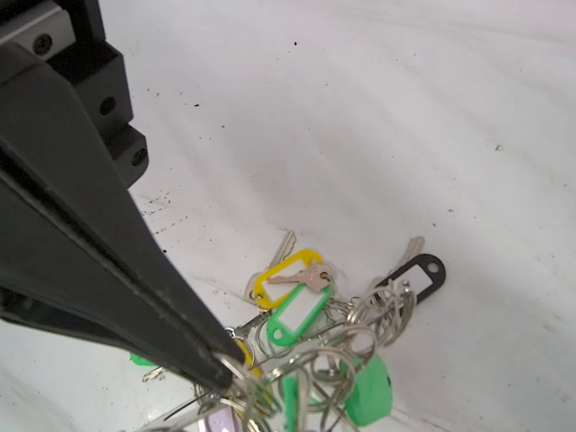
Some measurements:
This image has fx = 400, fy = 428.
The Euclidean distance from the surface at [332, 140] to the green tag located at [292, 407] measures 230 mm.
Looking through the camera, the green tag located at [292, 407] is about 91 mm away.
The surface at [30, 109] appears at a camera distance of 90 mm.
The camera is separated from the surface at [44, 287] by 83 mm.
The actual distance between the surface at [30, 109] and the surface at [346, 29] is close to 303 mm.
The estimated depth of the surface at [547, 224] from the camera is 233 mm.
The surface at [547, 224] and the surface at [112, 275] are 239 mm apart.
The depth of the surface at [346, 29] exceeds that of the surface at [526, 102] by 73 mm.
